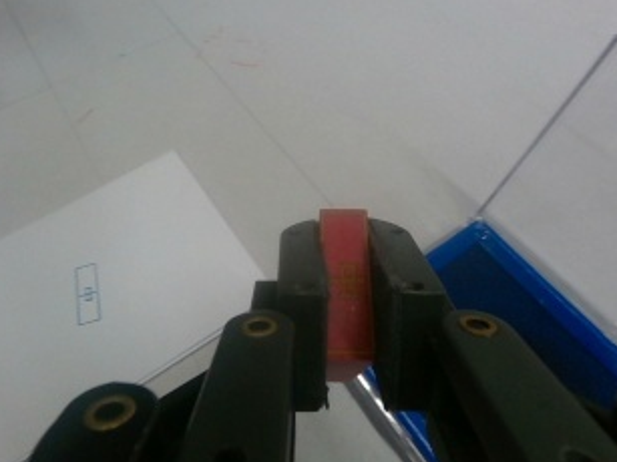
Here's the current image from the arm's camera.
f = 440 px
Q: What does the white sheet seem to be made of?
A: It seems to be made of paper.
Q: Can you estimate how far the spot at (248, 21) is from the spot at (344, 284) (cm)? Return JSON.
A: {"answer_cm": 26.7}
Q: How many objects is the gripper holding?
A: The gripper is holding one object.
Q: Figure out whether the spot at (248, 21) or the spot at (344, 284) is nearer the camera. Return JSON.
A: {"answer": "spot at (344, 284)"}
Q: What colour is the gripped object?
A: The gripped object is red.
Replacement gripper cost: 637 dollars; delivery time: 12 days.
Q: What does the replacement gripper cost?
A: 637 dollars.
